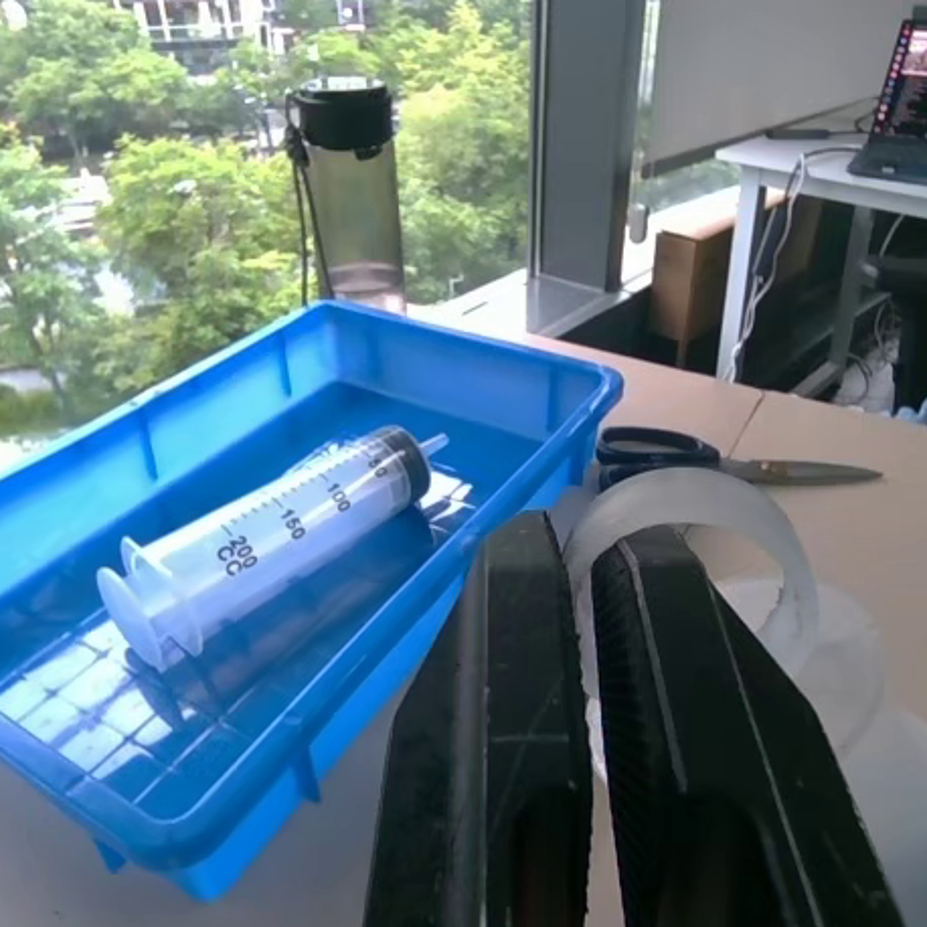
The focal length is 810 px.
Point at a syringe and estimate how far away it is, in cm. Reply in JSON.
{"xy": [223, 565], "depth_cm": 36.7}
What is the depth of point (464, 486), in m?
0.478
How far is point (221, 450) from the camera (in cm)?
50.3
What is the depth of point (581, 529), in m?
0.091
